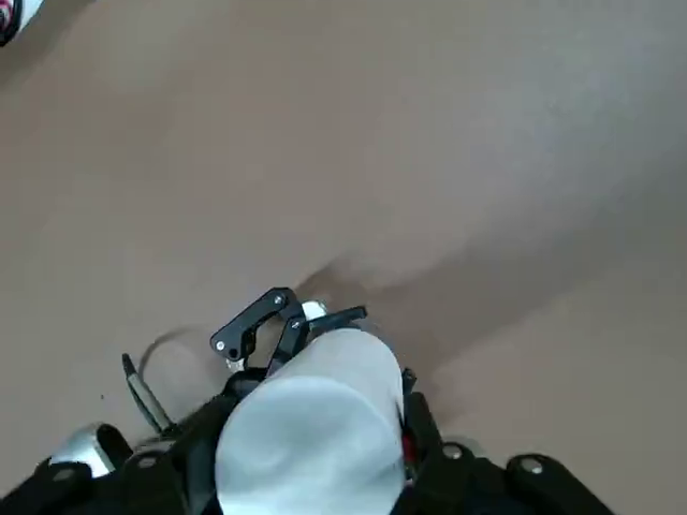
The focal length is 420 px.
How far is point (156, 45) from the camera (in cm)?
32.4
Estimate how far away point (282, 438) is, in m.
0.12
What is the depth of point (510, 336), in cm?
28.5
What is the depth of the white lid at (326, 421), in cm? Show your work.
Physical size ≈ 5.0 cm
Endpoints: (227, 421), (400, 421)
Apparent size = 400 - 227 = 173 px
Depth = focal length × physical size / apparent size = 420 × 5.0 / 173 = 12.1 cm
